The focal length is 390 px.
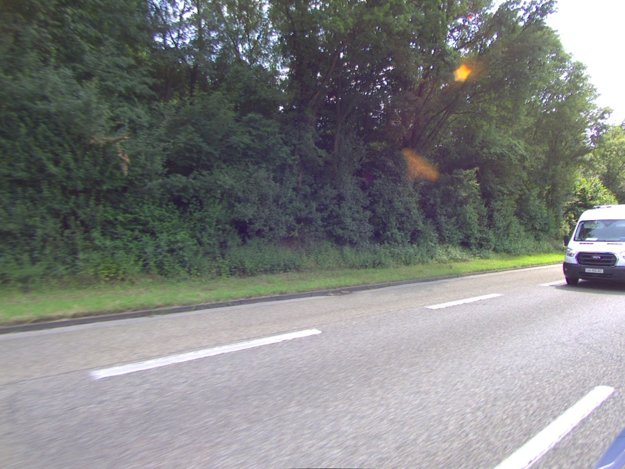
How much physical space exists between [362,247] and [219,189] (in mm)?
6686

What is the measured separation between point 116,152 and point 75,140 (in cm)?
88

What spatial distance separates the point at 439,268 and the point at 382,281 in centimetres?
463

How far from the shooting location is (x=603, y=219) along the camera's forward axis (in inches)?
467

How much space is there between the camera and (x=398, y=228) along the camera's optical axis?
61.3 ft

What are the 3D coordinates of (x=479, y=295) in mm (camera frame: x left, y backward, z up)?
(-4137, -9415, -1451)

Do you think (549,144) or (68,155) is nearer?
(68,155)

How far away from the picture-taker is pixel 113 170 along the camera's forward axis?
32.7ft

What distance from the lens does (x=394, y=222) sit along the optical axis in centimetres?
1777

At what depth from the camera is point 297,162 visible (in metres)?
15.0

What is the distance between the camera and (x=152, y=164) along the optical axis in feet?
35.4

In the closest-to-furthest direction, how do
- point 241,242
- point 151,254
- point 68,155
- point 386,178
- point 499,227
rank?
point 68,155
point 151,254
point 241,242
point 386,178
point 499,227

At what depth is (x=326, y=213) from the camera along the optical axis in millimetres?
18076

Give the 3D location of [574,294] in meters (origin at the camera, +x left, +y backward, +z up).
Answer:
(-6.57, -9.44, -1.45)

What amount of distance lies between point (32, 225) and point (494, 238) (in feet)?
71.2

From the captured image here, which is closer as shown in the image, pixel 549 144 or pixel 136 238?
pixel 136 238

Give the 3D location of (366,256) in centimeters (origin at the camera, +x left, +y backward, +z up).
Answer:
(-210, -1479, -80)

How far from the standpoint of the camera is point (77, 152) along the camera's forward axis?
30.6 ft

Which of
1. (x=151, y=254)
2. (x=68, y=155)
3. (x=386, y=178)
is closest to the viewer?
(x=68, y=155)

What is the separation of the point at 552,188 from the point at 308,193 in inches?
1050

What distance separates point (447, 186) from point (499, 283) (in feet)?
33.5

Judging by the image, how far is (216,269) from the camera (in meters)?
11.5

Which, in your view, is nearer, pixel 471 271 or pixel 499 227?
pixel 471 271
